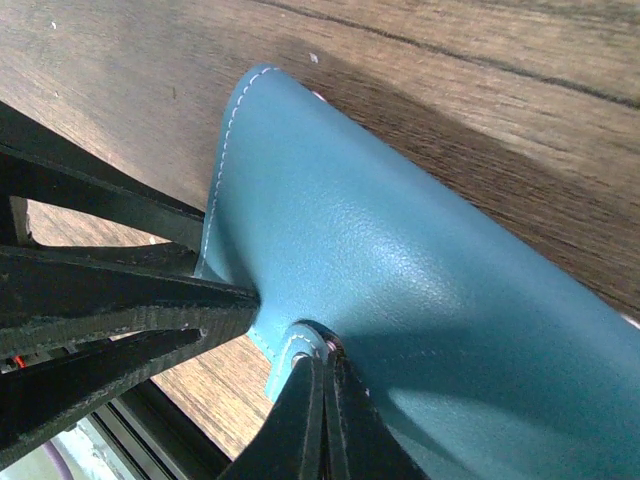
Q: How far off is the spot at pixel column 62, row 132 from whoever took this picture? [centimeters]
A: Around 18 centimeters.
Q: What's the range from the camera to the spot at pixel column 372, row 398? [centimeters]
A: Around 9 centimeters.
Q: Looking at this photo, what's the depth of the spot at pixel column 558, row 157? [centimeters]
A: Around 7 centimeters.
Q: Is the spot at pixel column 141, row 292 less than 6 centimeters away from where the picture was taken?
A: No.
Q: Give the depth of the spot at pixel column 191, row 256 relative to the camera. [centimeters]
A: Around 12 centimeters.
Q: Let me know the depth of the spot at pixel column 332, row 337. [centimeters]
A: Around 10 centimeters.
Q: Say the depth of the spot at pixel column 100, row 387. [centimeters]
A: Around 10 centimeters.
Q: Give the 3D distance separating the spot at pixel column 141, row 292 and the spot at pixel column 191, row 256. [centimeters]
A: Around 4 centimeters.
